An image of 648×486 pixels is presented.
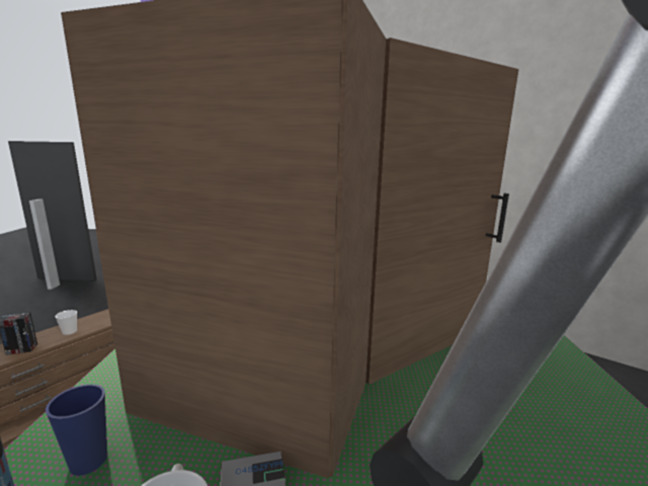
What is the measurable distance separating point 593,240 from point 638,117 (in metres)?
0.056

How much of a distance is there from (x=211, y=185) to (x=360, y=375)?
41.0 centimetres

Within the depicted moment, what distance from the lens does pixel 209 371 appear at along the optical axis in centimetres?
51.1

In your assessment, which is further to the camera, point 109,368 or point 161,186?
point 109,368

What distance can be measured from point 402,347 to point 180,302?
1.422 ft

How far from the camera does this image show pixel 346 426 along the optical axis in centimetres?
55.1

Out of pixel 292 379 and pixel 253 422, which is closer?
pixel 292 379

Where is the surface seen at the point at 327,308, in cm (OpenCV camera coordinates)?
(0.4, 7.7, 42.1)

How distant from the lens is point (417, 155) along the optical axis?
1.983 feet

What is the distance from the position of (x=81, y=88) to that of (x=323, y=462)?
58.4cm

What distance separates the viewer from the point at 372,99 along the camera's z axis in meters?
0.477

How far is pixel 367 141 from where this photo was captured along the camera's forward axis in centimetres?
47.4

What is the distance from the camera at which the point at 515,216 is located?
250.7cm

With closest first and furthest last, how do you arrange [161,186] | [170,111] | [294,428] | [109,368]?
[170,111], [161,186], [294,428], [109,368]

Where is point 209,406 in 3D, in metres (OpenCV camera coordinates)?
(-0.170, 0.243, 0.530)

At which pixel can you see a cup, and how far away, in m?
(80, 428), 0.463 m

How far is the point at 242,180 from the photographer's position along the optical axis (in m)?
0.415

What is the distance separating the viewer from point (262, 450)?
0.517 m
